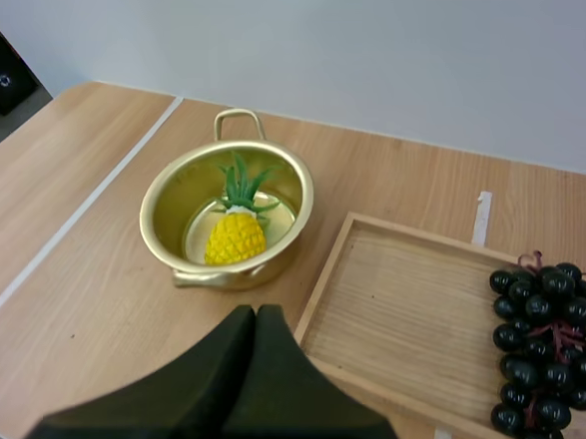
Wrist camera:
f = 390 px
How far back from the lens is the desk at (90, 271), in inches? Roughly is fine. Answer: 15
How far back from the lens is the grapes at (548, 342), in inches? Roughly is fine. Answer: 10
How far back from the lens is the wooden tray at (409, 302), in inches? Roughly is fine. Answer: 13
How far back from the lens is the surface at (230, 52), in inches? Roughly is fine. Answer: 20
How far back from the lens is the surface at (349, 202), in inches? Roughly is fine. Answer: 16
